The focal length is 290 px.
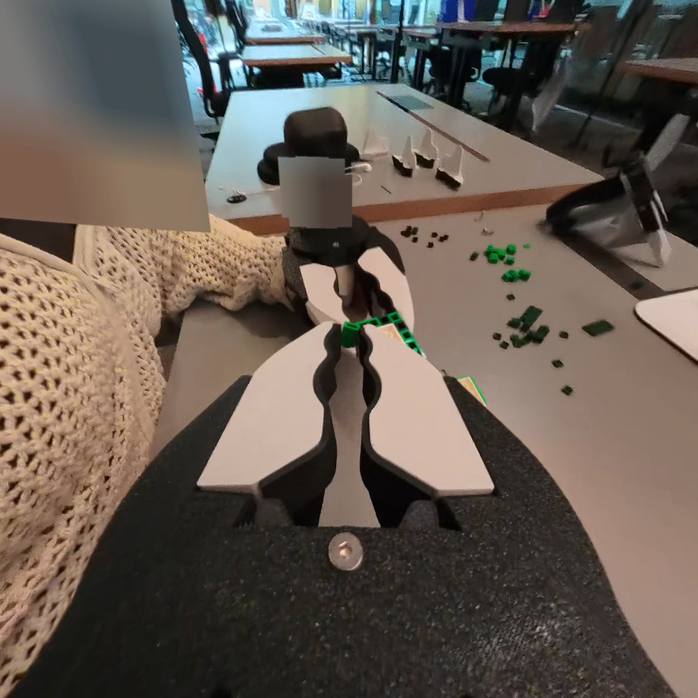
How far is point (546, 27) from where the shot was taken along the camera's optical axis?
7.048 ft

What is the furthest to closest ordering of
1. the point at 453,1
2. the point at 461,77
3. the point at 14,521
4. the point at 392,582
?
the point at 461,77 → the point at 453,1 → the point at 14,521 → the point at 392,582

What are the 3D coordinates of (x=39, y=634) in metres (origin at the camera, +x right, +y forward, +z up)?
(-0.171, 0.162, -0.158)

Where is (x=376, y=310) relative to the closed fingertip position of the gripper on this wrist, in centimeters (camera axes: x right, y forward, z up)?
(2.4, 11.1, 2.4)

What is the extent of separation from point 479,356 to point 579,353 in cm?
10.8

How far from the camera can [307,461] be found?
0.07 m

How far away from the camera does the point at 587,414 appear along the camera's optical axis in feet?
0.88

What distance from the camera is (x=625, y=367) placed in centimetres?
30.2

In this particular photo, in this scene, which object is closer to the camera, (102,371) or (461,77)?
(102,371)

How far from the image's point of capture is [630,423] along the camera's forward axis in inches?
10.33

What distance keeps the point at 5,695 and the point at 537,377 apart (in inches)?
16.57

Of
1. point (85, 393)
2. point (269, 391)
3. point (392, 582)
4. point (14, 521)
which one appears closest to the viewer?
point (392, 582)

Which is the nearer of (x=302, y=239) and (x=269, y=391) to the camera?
(x=269, y=391)

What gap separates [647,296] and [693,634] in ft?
1.18

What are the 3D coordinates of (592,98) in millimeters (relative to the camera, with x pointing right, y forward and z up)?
(3120, 3749, 3204)

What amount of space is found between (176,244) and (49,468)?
0.899 feet

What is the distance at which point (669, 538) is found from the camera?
0.20m

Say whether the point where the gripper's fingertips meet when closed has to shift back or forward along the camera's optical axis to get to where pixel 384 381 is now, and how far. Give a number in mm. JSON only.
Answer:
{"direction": "back", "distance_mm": 51}

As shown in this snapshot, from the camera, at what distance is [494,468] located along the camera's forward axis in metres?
0.07

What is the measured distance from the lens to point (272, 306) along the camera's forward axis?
1.229 feet

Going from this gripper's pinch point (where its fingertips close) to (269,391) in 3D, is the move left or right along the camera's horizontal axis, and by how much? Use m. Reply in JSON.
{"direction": "left", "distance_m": 0.024}

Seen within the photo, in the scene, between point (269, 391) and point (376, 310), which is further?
point (376, 310)

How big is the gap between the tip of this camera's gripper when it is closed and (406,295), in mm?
91

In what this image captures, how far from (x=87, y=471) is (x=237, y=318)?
211 millimetres

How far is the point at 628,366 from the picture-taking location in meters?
0.30

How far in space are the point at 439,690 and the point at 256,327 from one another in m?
0.34

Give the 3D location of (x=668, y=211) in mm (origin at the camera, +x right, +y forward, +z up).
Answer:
(2078, 1903, 894)
